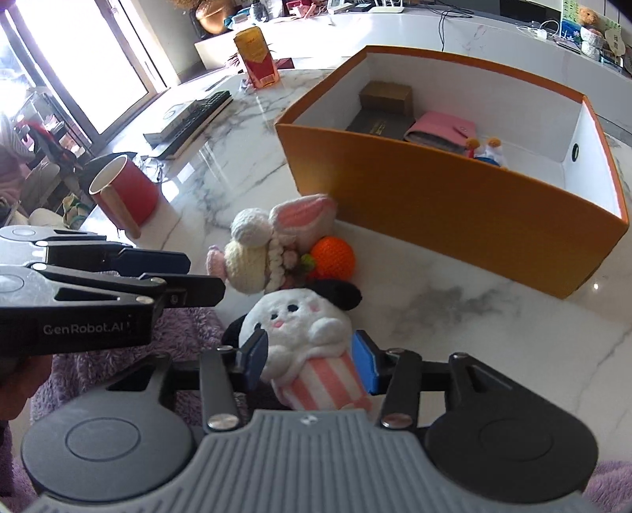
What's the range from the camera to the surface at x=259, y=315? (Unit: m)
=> Around 0.195 meters.
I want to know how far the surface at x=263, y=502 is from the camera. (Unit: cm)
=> Approximately 3.4 centimeters.
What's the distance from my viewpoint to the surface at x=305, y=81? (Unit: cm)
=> That's 51.4 centimeters.
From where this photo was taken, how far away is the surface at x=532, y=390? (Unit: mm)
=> The depth is 175 millimeters.
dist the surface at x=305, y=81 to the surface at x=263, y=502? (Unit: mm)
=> Looks like 630 millimeters.
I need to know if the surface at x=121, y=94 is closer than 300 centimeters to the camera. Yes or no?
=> Yes.
